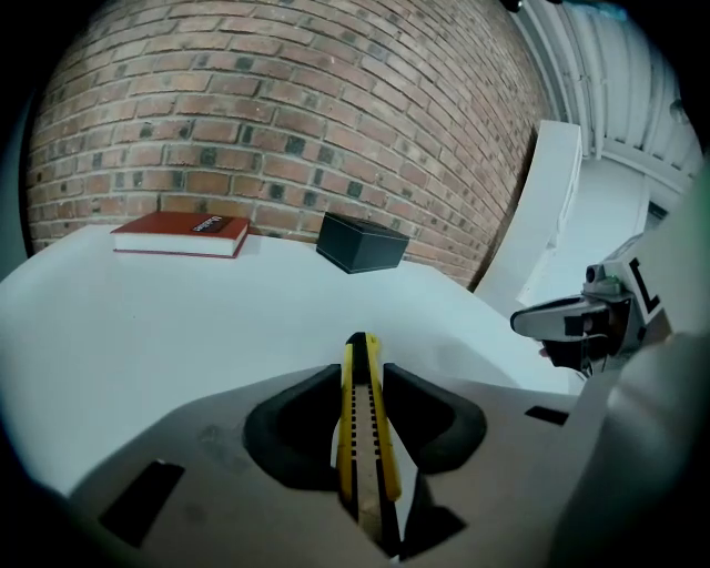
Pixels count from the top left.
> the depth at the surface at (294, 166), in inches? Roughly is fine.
~13 inches
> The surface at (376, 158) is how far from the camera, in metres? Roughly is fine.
~0.39 metres
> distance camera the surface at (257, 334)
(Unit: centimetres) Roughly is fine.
~14 centimetres
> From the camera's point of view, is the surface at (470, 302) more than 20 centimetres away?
yes
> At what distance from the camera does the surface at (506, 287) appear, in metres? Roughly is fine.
~0.76 metres
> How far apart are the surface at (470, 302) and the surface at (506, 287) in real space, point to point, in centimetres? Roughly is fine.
~61 centimetres
